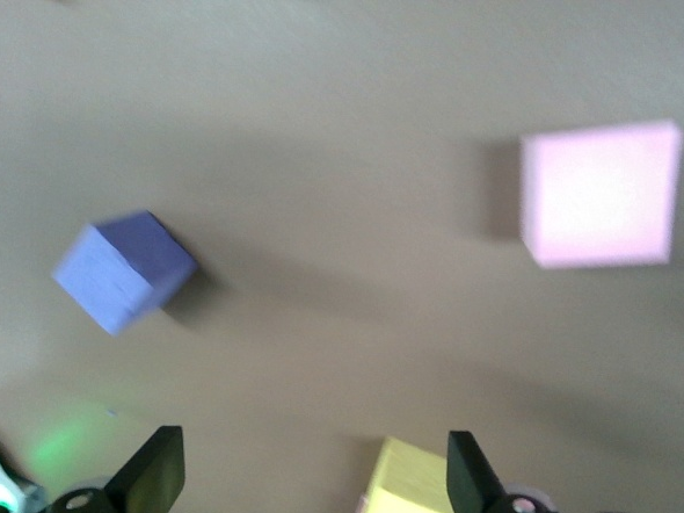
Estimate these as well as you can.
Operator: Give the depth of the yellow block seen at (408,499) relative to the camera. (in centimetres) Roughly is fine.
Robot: 31 centimeters.
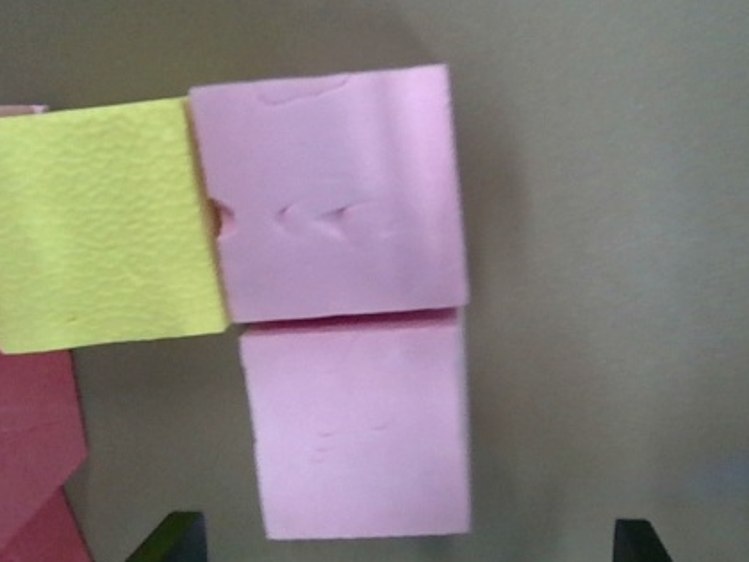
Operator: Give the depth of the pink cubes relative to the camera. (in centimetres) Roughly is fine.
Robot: 19 centimeters.
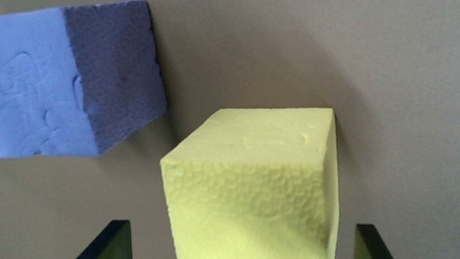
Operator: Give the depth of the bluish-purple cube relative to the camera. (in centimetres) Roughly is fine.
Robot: 14 centimeters.
